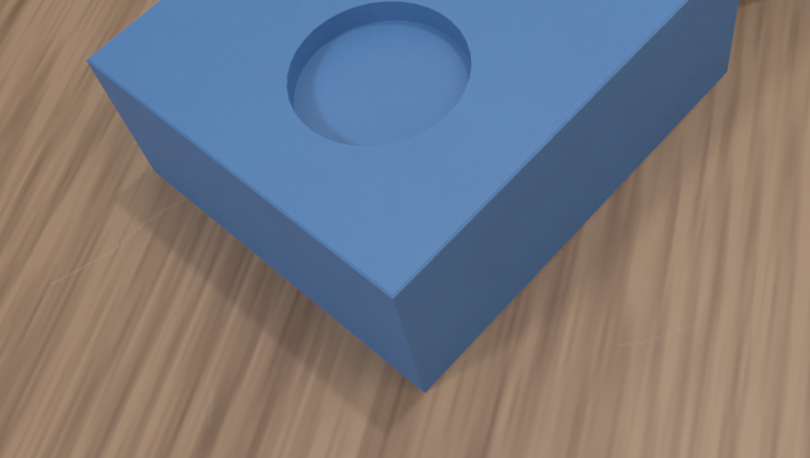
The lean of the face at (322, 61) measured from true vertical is 90°.
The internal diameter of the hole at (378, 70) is 4.0 centimeters.
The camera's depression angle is 57°.
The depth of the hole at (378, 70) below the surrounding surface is 0.6 centimeters.
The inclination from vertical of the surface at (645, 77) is 0°.
